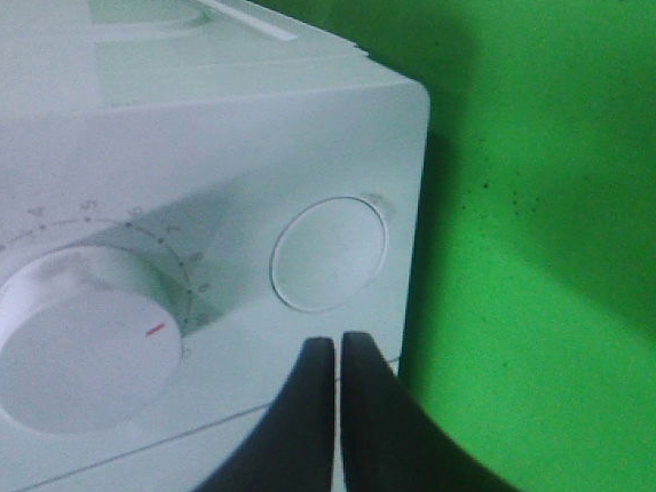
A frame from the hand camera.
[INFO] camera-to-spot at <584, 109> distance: 12.4 cm
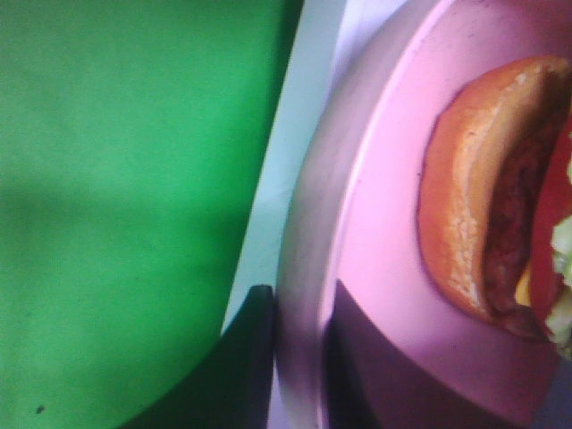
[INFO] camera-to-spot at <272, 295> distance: 10.7 cm
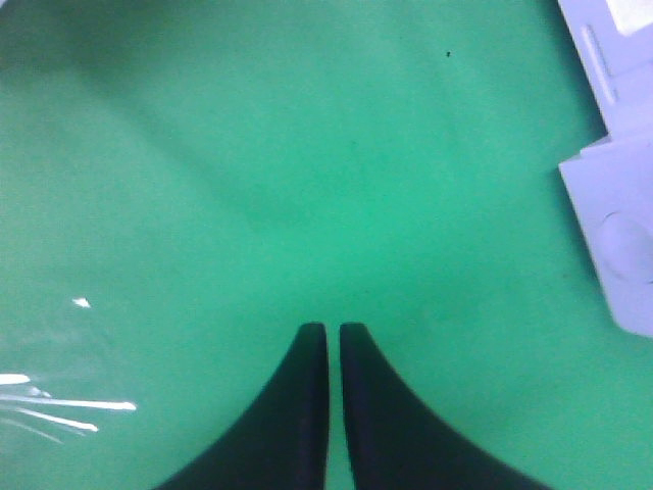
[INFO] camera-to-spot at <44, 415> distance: 22.1 cm
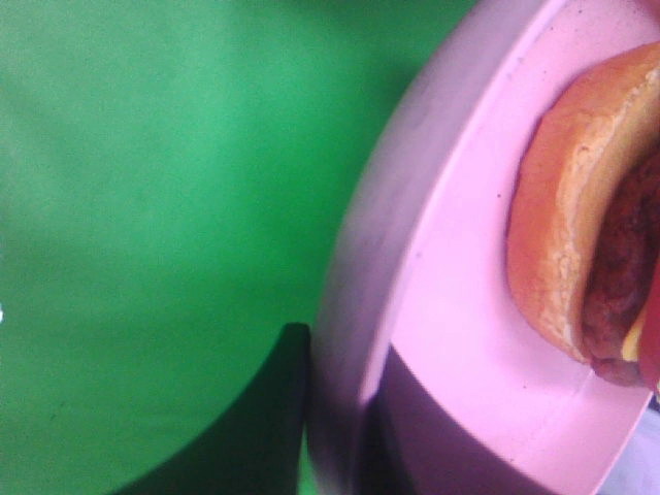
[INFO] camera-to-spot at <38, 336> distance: 17.0 cm
